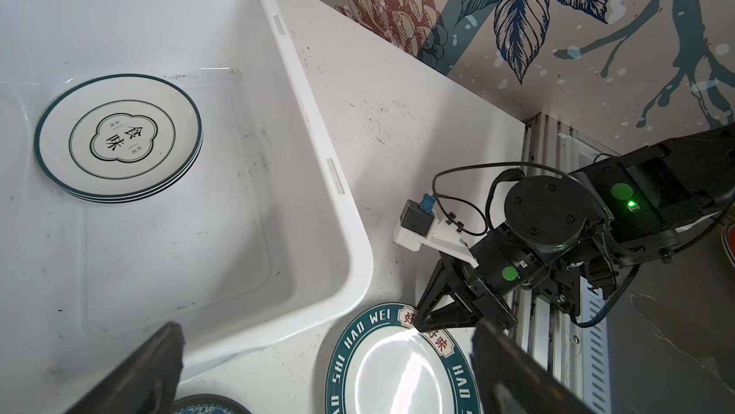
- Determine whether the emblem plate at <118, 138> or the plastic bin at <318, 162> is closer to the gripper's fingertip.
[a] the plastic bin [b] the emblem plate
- [a]
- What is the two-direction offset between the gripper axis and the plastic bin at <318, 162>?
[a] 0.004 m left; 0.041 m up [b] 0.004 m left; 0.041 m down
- [b]
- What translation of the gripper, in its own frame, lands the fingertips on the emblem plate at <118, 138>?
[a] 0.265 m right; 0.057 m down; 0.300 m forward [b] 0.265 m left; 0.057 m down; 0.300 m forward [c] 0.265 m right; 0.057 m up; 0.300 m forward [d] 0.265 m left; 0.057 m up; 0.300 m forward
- [b]
